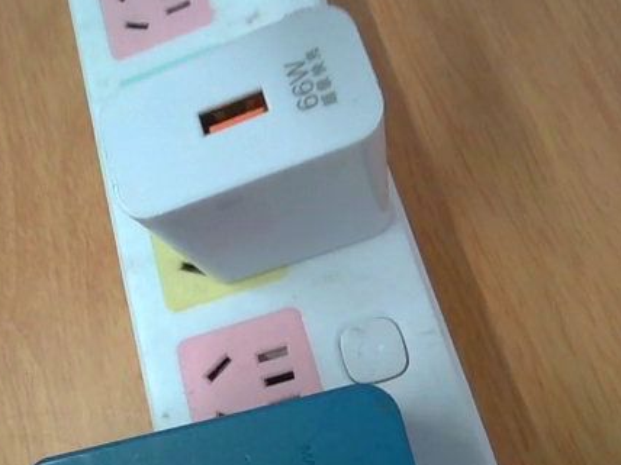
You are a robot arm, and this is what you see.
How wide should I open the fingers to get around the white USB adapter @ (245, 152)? 4.9 centimeters or so.
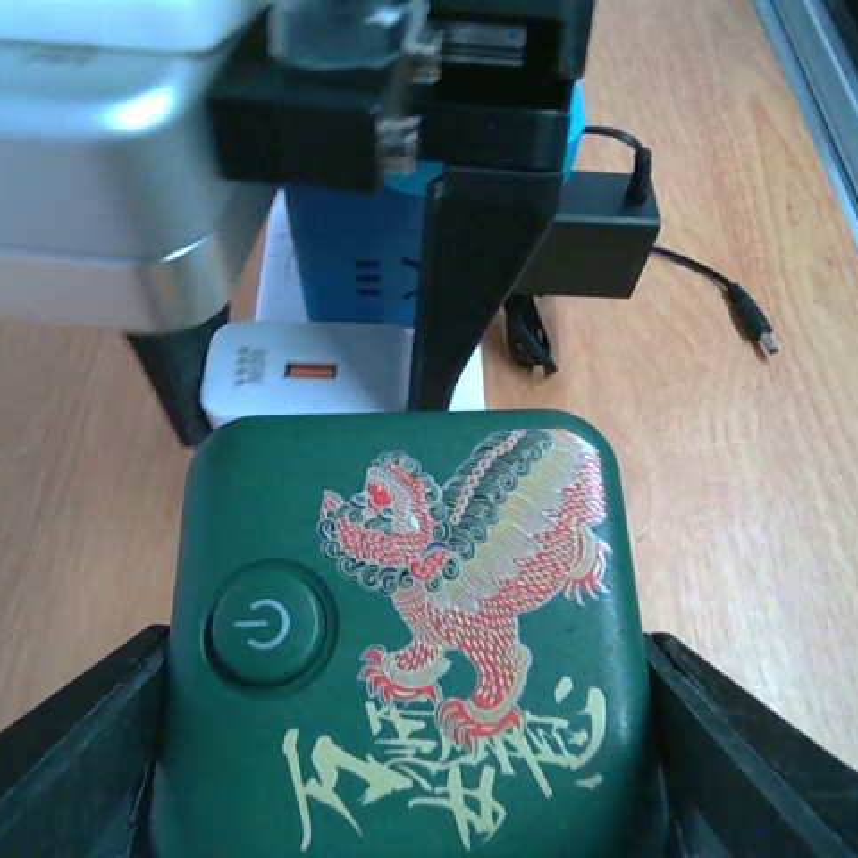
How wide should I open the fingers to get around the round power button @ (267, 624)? 1.3 centimeters or so.
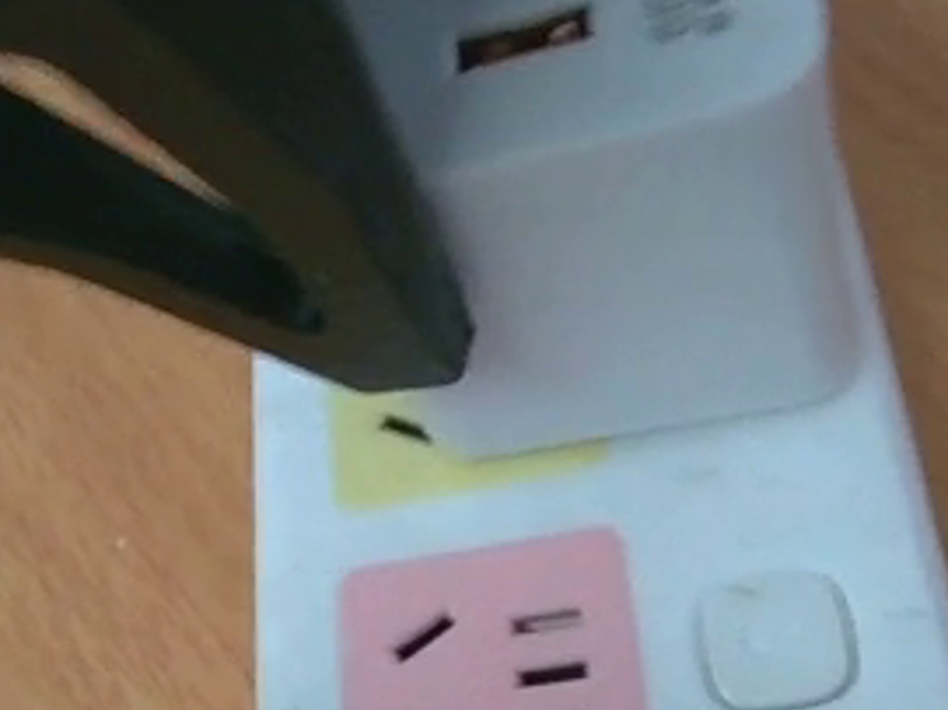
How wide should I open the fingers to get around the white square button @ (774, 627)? 1.5 centimeters or so.
